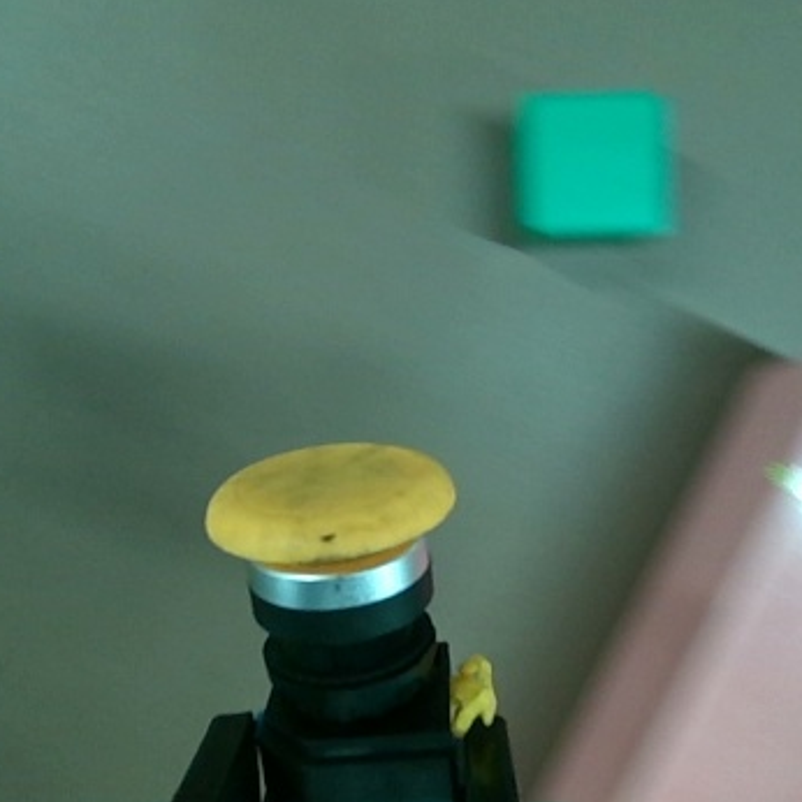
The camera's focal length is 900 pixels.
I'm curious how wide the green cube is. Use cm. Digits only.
5.5
